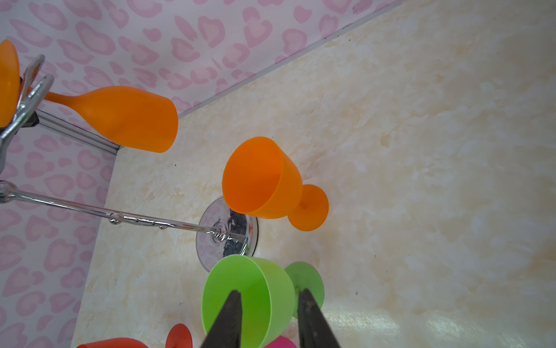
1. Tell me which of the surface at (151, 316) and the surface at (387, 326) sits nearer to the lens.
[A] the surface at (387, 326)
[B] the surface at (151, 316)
A
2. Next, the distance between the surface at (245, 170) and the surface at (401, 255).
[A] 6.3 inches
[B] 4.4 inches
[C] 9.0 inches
C
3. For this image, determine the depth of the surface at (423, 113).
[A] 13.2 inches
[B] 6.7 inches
A
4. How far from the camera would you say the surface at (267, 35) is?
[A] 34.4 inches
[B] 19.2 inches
B
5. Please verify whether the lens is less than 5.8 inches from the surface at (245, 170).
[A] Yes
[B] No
B
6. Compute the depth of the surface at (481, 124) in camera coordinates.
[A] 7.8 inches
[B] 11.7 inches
B
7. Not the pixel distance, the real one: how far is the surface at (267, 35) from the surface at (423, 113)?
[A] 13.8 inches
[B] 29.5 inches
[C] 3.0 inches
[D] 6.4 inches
A
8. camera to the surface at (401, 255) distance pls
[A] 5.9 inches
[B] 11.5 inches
B
